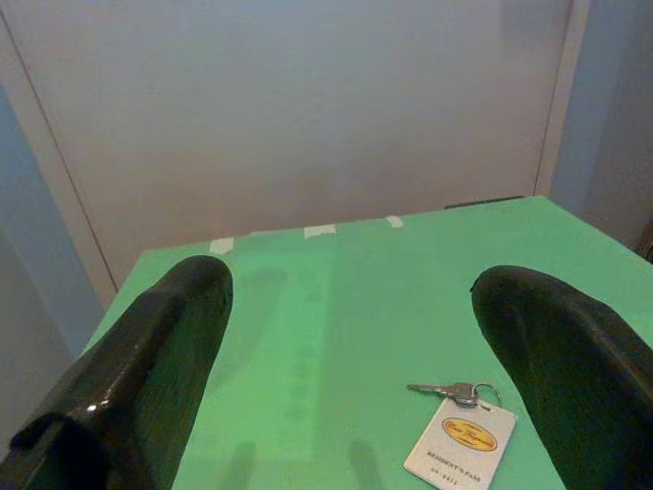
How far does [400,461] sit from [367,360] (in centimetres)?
9.7

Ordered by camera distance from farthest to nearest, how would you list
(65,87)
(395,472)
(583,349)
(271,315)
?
(65,87) > (271,315) > (395,472) > (583,349)

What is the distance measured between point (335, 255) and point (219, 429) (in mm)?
264

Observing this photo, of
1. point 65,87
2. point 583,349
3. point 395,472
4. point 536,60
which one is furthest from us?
point 536,60

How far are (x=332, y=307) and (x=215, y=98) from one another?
441mm

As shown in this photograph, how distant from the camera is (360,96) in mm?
719

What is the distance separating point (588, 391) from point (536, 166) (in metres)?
0.886

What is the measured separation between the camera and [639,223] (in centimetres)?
94.6

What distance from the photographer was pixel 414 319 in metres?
0.406

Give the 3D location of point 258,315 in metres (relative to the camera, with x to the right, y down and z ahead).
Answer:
(-0.073, 0.076, 0.434)

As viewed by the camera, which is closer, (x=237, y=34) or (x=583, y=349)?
(x=583, y=349)

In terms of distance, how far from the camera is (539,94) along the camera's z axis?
2.532 feet

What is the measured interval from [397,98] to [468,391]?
21.91 inches

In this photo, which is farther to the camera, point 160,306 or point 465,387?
point 465,387

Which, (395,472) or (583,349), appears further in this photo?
(395,472)

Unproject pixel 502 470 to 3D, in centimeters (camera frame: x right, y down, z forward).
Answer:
(11.5, 14.9, 26.8)

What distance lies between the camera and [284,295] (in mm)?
463

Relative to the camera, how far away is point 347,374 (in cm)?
35.1

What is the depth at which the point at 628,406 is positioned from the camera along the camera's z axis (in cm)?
5.8

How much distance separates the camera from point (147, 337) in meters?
0.064

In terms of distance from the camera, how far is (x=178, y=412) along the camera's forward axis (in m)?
0.071

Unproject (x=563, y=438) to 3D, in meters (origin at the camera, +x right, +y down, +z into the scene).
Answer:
(0.042, 0.034, 0.072)

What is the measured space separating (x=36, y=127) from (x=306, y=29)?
462mm
